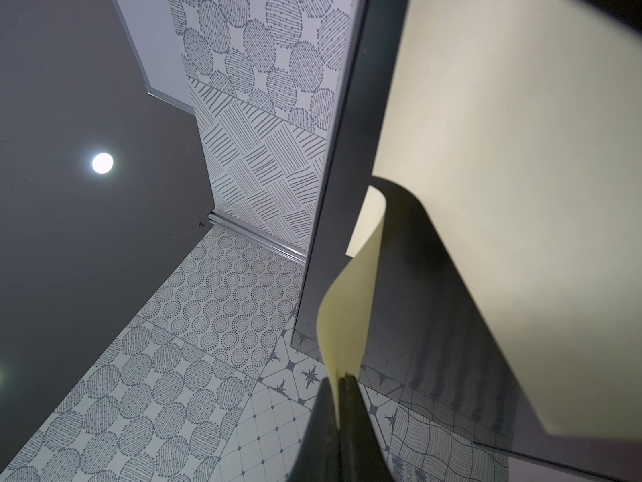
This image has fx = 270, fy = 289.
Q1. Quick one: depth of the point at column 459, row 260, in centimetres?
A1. 9.9 centimetres

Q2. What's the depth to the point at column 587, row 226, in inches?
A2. 2.4 inches

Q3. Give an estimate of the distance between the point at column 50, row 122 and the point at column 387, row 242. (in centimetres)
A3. 191.0 centimetres

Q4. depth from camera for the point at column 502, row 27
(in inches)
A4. 1.8 inches

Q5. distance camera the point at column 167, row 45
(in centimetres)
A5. 64.3 centimetres

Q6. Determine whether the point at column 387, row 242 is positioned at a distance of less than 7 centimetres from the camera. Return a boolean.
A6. false

